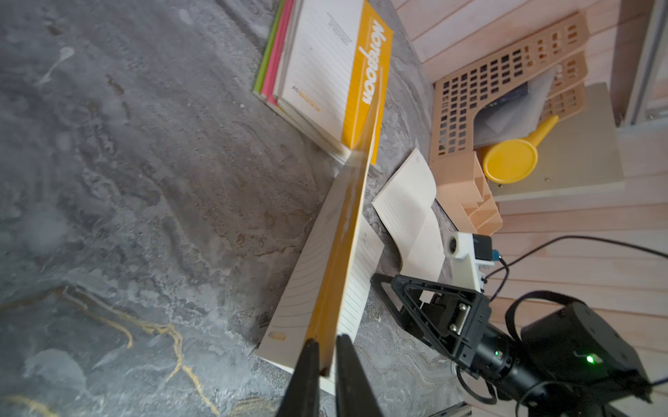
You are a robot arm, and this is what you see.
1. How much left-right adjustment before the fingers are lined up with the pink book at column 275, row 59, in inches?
left by 2.0 in
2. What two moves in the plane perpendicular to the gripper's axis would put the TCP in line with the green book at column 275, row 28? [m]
left by 0.054 m, up by 0.138 m
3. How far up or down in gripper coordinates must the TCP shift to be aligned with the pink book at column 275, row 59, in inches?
up by 4.3 in
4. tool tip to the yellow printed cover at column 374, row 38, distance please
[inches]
approx. 13.6 in
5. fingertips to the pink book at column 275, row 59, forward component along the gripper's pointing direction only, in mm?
approx. 201 mm
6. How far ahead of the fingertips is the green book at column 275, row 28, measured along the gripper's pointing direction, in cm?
approx. 23.1 cm
